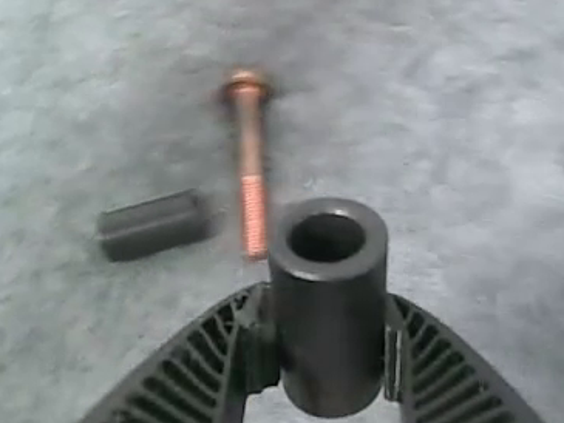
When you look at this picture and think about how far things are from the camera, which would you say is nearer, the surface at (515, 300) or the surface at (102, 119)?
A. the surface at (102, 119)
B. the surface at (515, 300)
B
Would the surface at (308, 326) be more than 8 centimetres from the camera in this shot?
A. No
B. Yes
B
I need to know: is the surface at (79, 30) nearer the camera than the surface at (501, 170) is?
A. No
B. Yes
A
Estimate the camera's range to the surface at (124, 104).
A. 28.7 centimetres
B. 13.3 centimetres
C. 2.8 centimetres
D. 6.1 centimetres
A
